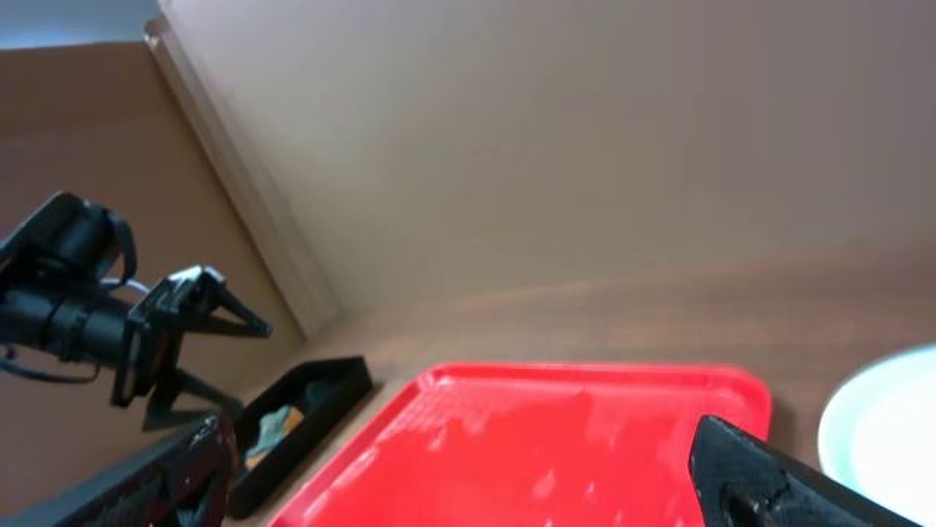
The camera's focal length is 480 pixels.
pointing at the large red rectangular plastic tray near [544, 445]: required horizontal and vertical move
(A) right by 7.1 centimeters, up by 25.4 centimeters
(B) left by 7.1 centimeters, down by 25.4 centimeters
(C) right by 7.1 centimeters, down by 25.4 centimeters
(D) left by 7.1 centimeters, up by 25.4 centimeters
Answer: C
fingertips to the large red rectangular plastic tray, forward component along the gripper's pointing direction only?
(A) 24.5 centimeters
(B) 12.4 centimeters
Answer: A
